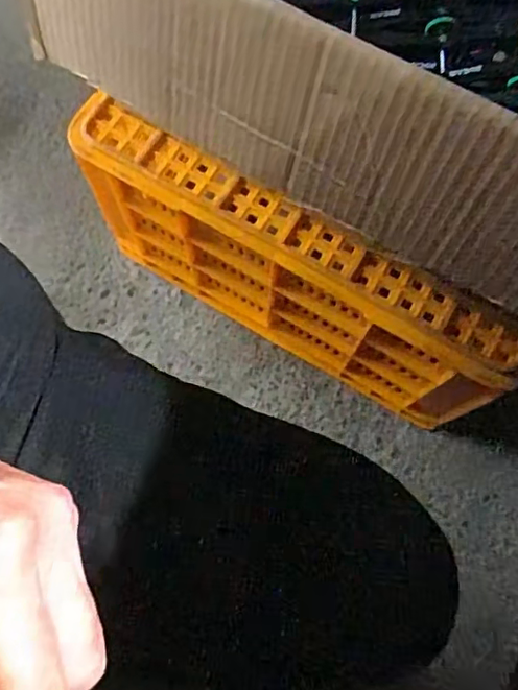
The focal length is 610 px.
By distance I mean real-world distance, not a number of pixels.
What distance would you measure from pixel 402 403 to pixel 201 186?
1.203 ft

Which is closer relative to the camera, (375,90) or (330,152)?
(375,90)

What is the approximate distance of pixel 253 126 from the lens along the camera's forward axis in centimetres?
38.0

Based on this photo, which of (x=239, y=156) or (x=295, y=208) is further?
(x=295, y=208)

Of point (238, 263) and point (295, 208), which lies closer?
point (295, 208)

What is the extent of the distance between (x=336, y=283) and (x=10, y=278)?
30.4 cm

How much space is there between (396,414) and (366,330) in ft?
0.716

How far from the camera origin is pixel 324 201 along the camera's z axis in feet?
1.307

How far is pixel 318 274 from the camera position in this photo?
0.548 m

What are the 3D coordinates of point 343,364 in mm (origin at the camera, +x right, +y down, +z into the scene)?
(104, 23, 760)

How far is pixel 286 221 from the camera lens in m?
0.561

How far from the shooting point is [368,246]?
54.4 centimetres

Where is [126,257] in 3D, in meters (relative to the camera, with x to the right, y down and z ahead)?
(-0.185, -0.124, 0.840)

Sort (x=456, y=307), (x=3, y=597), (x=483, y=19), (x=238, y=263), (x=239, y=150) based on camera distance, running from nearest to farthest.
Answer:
(x=3, y=597), (x=483, y=19), (x=239, y=150), (x=456, y=307), (x=238, y=263)

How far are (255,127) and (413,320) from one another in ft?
0.776

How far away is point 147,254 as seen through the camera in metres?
0.808

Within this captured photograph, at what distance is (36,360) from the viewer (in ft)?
0.998

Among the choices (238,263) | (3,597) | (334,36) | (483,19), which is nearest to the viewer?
(3,597)

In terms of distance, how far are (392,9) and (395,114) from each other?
0.261 feet

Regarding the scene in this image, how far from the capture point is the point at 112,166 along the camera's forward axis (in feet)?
1.877

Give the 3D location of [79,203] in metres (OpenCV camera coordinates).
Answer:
(-0.263, -0.210, 0.876)

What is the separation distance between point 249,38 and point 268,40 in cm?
1.4

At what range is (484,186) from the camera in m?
0.331
